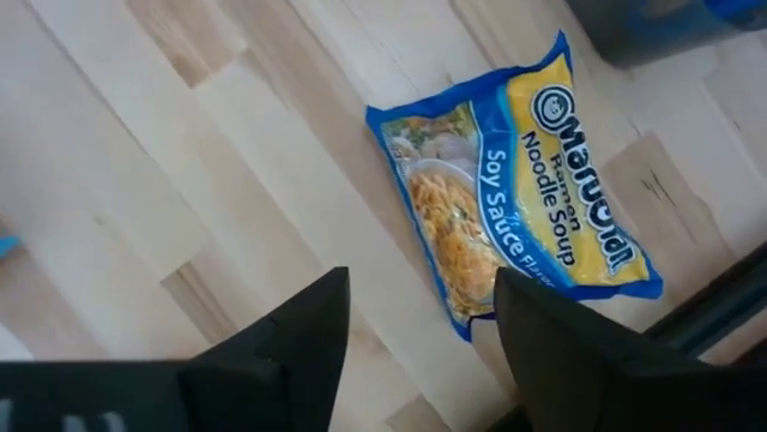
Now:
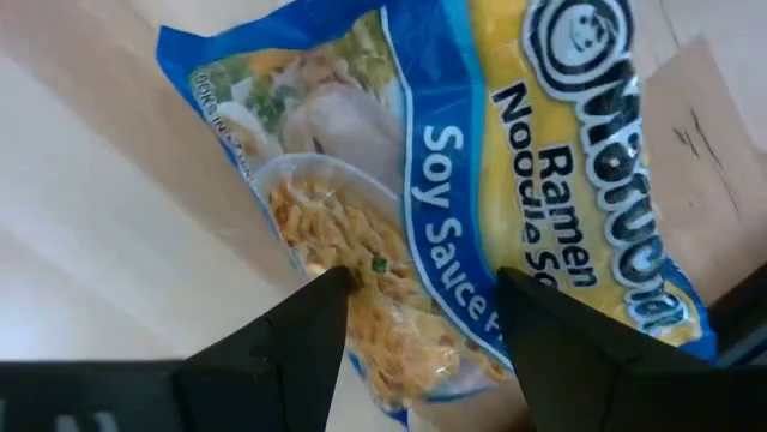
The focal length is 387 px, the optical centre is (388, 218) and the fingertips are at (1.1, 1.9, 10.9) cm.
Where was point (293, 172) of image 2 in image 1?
[424, 168]
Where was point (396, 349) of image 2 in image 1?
[467, 267]
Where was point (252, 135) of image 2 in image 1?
[408, 149]
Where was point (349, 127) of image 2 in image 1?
[452, 150]
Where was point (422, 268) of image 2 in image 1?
[485, 219]
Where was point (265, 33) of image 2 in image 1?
[413, 110]
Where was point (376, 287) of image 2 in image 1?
[460, 229]
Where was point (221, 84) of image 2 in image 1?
[395, 129]
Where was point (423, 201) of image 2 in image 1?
[486, 182]
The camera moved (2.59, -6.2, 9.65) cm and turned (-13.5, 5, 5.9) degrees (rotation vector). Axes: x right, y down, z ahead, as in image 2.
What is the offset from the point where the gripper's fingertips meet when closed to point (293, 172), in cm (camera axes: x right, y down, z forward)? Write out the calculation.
In image 1: (424, 168)
Lens distortion: small
With the camera's turn undone = (424, 168) rotated by (13.5, -5, -5.9) degrees = (381, 69)
Shift in y = 69 - 172 = -103 px
Pixels from centre = 69 - 218 = -149 px
Depth = (focal length * move down - pixels from centre * move ahead) / shift = (387 * (-6.2) - (-149) * 9.65) / (-103) = (-2399.4 - (-1437.85)) / (-103) = -961.55 / (-103) = 9.3 cm
Right of the camera = (x - centre x) * depth / focal length = (293 - 388) * 9.3 / 387 = -2.3 cm
Down from the camera = (y - centre y) * depth / focal length = (172 - 218) * 9.3 / 387 = -1.1 cm
From the fingertips = (right, down, depth) - fingertips = (-2.3, -1.1, 9.3) - (1.1, 1.9, 10.9) = (-3.4, -3.0, -1.6) cm
Between the fingers? no
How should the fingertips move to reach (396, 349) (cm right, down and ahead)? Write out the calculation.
In image 1: (467, 267)
Lens distortion: small
With the camera's turn undone = (467, 267) rotated by (13.5, -5, -5.9) degrees = (432, 169)
Shift in y = 169 - 349 = -180 px
Pixels from centre = 169 - 218 = -49 px
Depth = (focal length * move down - pixels from centre * move ahead) / shift = (387 * (-6.2) - (-49) * 9.65) / (-180) = (-2399.4 - (-472.85)) / (-180) = -1926.55 / (-180) = 10.7 cm
Right of the camera = (x - centre x) * depth / focal length = (396 - 388) * 10.7 / 387 = 0.2 cm
Down from the camera = (y - centre y) * depth / focal length = (349 - 218) * 10.7 / 387 = 3.6 cm
From the fingertips = (right, down, depth) - fingertips = (0.2, 3.6, 10.7) - (1.1, 1.9, 10.9) = (-0.9, 1.7, -0.2) cm
Between the fingers? maybe
